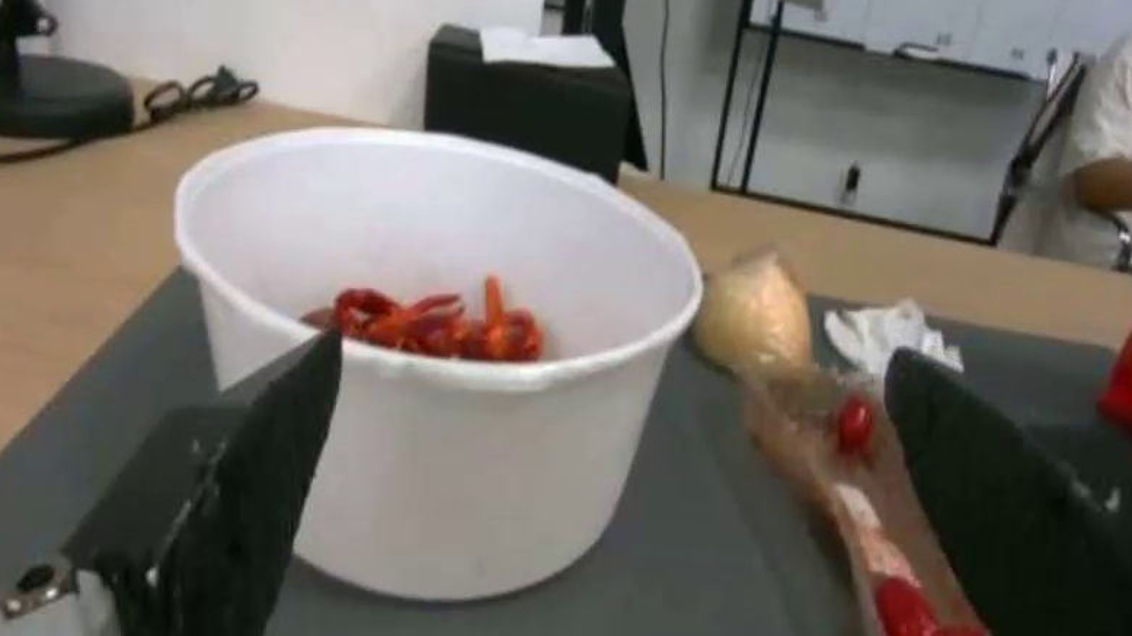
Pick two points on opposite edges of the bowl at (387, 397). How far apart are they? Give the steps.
Real span: about 21.7 cm
Endpoints: (329, 572), (473, 141)
Apparent span = sqrt((473 - 329)^2 + (572 - 141)^2) = 454 px
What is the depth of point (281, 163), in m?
0.357
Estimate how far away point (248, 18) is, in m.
0.791
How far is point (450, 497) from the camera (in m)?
0.247
